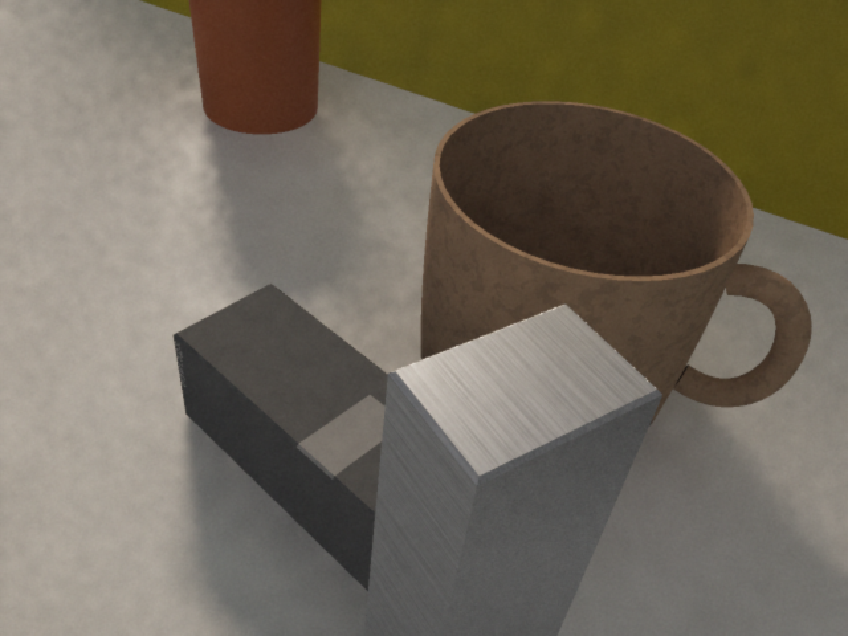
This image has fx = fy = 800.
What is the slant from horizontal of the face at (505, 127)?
around 90°
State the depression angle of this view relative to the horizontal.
around 42°
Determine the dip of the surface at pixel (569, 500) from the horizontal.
around 90°
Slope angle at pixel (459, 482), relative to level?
around 90°
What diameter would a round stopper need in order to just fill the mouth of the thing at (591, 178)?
around 9.6 centimetres
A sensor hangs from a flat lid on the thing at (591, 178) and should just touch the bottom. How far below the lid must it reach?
around 7.8 centimetres
